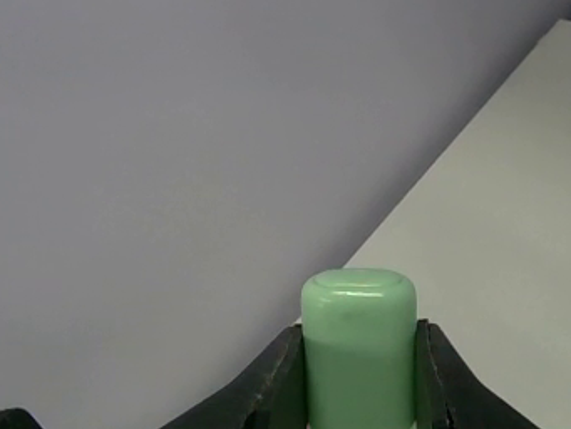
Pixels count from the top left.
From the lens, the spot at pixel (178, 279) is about 24.1 inches away.
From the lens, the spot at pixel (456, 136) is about 27.5 inches away.
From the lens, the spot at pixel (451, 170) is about 25.7 inches away.
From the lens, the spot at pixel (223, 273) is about 24.8 inches away.
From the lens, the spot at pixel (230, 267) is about 24.8 inches away.
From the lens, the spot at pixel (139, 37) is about 21.1 inches away.
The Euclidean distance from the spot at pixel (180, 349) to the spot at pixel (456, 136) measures 14.0 inches.
